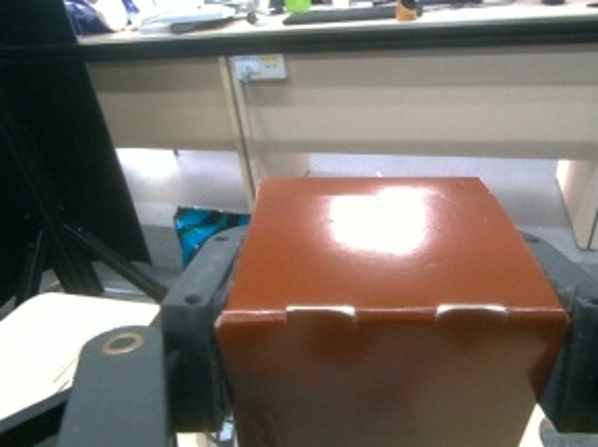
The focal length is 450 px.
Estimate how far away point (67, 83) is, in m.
1.12
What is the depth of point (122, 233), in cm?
139.8
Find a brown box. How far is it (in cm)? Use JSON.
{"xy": [392, 322], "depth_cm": 7.0}
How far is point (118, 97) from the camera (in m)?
1.66
